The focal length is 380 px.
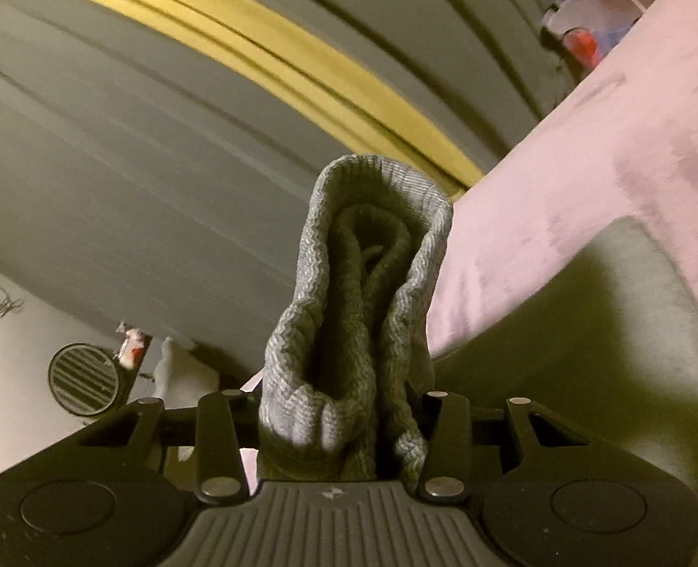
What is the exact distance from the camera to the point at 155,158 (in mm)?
1045

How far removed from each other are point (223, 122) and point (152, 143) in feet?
0.826

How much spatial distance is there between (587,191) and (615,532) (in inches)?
13.45

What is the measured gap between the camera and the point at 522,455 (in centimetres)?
6.4

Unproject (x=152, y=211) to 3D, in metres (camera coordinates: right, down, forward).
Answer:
(-0.691, -0.255, 1.183)

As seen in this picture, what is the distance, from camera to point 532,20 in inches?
30.23

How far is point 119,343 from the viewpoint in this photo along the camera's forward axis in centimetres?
183.8

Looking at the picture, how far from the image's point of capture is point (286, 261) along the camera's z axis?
1.368m

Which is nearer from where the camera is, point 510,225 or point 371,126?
point 510,225

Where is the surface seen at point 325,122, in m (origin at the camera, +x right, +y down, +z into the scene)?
(-0.065, -0.465, 1.013)

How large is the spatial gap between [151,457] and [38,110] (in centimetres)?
142.7

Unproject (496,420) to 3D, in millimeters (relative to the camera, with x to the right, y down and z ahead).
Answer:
(39, 35, 88)

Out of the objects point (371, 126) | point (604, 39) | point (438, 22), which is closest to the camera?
point (604, 39)

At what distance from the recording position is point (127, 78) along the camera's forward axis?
2.774 ft

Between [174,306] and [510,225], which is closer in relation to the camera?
[510,225]

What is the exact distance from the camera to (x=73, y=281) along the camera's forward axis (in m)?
1.432

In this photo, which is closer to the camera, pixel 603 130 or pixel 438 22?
pixel 603 130

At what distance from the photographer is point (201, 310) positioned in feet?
5.082

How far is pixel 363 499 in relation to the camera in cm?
5.5

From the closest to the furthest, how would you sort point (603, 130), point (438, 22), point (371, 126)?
point (603, 130) < point (438, 22) < point (371, 126)

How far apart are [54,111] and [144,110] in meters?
0.371

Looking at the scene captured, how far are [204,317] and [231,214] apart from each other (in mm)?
583

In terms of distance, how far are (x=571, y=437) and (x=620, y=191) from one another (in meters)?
0.294
